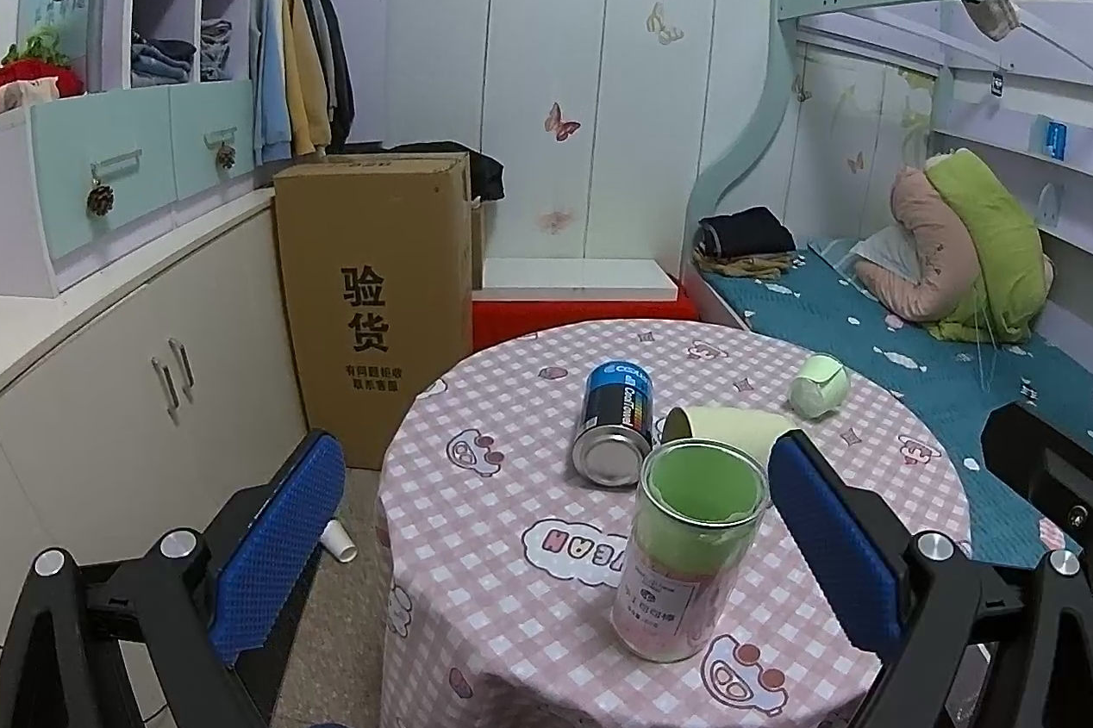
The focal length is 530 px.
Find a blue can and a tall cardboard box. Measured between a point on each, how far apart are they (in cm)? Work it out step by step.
Blue can: at (612, 443), depth ≈ 40.5 cm
Tall cardboard box: at (372, 229), depth ≈ 115.9 cm
Offset across the image ≈ 51.9 cm
Depth offset = 115.9 − 40.5 = 75.4 cm
Distance = √(offset across the image² + depth offset²) = √(51.9² + 75.4²) = 91.5 cm
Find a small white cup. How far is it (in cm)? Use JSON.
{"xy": [344, 552], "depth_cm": 111.0}
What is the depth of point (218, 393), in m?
0.901
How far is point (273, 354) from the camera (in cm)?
118.2
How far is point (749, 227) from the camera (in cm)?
175.6
